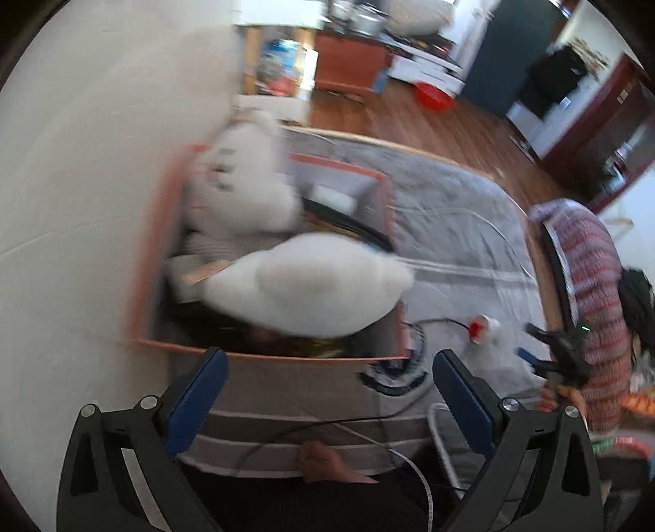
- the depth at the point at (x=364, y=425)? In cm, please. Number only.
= 36.1
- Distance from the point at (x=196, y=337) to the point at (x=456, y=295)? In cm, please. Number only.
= 49.8
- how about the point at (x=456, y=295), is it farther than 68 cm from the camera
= no
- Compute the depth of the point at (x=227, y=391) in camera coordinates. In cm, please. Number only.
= 33.4
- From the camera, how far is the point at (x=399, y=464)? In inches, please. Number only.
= 13.6
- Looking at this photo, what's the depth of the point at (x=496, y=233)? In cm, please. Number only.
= 61.6
